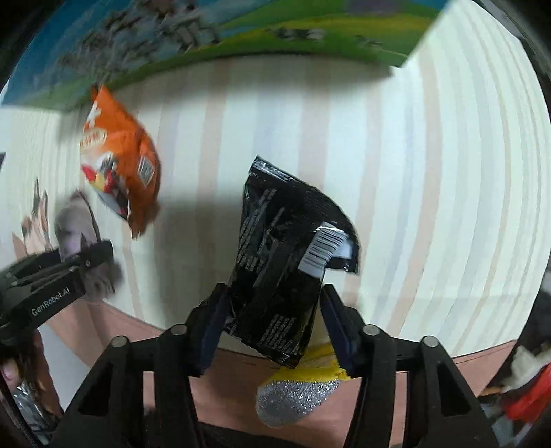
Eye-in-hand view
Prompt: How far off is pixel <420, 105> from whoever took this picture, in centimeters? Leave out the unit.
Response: 8.7

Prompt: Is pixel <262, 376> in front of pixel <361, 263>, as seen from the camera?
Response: nope

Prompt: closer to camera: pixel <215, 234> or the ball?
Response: no ball in view

